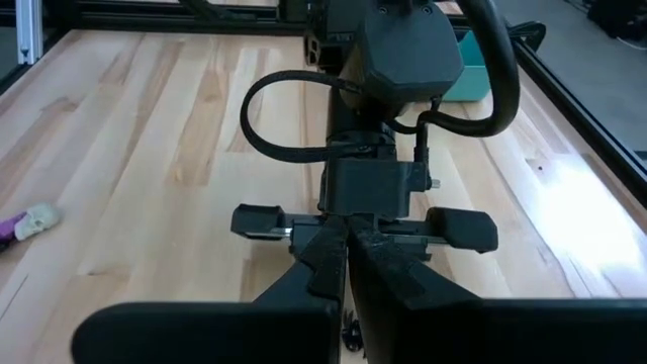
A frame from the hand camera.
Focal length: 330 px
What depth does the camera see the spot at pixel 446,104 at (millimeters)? Roughly 443 millimeters.
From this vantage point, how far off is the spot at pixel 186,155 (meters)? Roughly 0.352 meters.
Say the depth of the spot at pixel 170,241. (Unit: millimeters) Roughly 282 millimeters.
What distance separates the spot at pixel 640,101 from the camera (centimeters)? Roughly 210.6 centimeters.
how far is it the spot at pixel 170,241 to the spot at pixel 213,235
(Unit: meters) Roughly 0.036 meters.
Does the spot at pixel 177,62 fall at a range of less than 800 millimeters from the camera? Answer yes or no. Yes.
